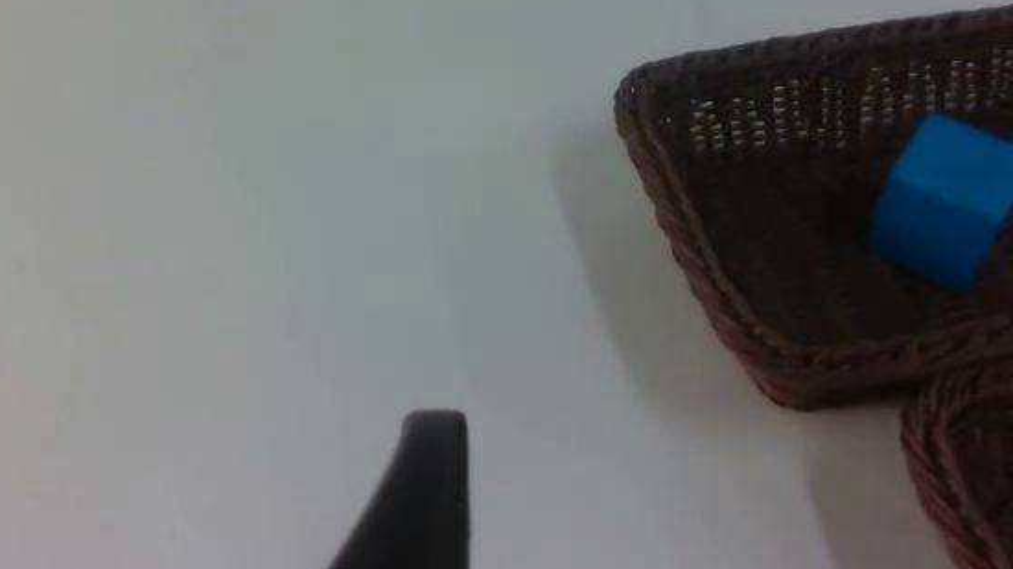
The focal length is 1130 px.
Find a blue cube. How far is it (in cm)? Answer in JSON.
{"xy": [945, 201], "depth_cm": 48.4}
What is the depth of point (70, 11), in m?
0.706
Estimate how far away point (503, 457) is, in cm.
48.1
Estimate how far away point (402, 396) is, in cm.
50.3
